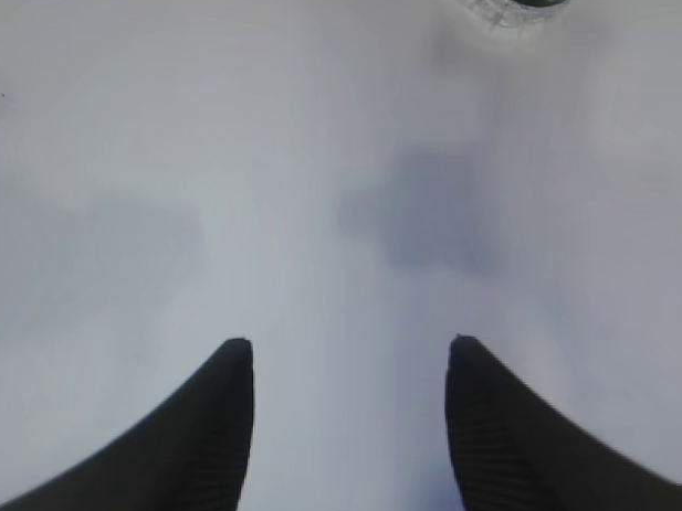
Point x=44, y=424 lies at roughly 10.6 inches from the camera.
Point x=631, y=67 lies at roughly 12.0 inches from the camera.
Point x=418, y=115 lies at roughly 11.6 inches from the camera.
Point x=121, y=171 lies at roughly 11.0 inches from the camera.
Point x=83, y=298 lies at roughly 10.8 inches from the camera.
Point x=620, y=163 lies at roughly 11.8 inches from the camera.
